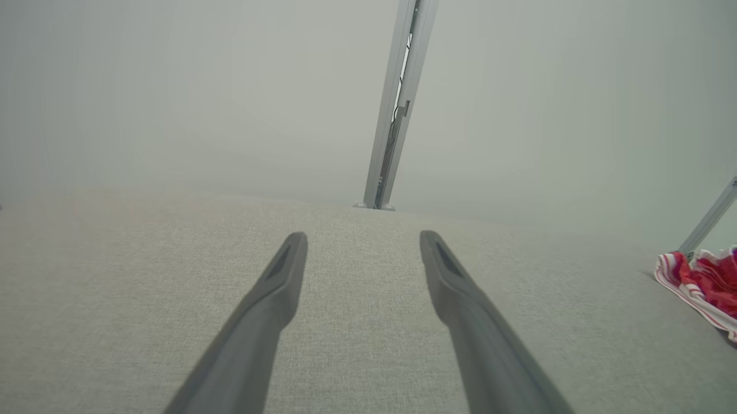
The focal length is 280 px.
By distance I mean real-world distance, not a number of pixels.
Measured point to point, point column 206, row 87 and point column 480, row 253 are 61.8cm apart.
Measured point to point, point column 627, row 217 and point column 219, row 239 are 107.3cm apart.
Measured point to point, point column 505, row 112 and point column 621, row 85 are 28.1cm apart.
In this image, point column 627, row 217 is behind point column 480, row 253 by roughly 46.2cm.
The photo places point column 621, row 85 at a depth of 63.5cm.
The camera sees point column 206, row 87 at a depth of 57.9cm.
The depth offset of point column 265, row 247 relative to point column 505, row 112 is -35.9cm.
